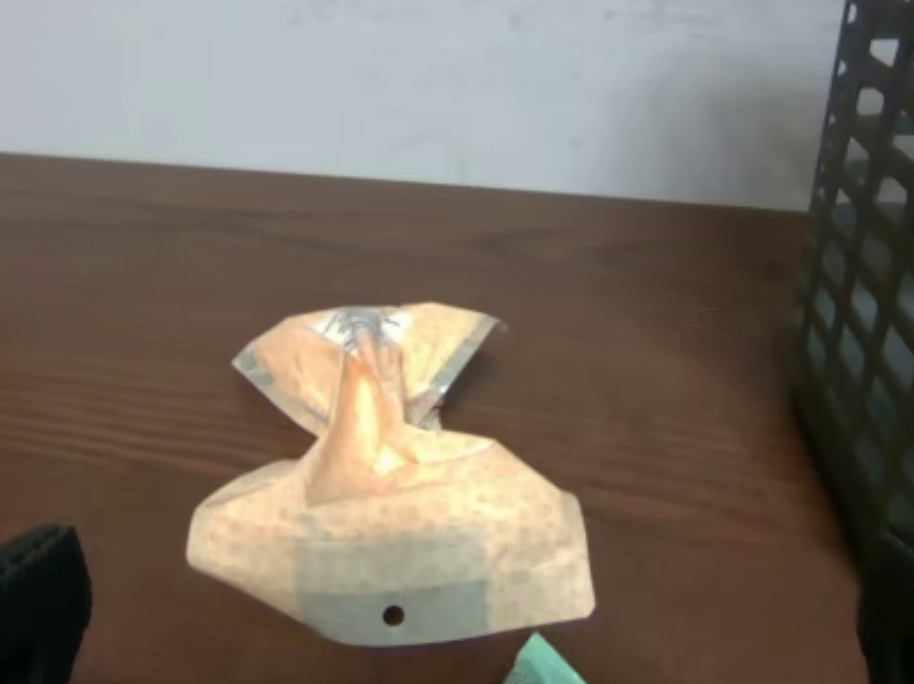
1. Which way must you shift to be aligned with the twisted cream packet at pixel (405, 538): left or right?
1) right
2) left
2
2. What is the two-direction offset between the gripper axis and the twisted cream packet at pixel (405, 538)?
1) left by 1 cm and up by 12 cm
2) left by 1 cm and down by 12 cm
2
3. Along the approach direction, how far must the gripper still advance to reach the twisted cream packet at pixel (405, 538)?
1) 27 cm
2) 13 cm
2
